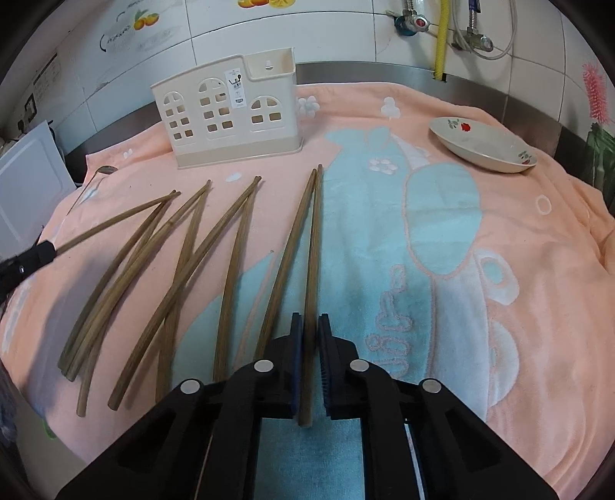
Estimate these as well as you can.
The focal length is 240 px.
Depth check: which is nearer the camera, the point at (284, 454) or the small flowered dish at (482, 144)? point at (284, 454)
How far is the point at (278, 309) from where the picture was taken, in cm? 13.9
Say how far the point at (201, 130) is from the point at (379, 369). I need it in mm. 319
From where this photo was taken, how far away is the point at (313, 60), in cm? 30.5
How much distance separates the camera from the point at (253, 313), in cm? 13.9
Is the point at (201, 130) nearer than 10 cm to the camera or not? No.
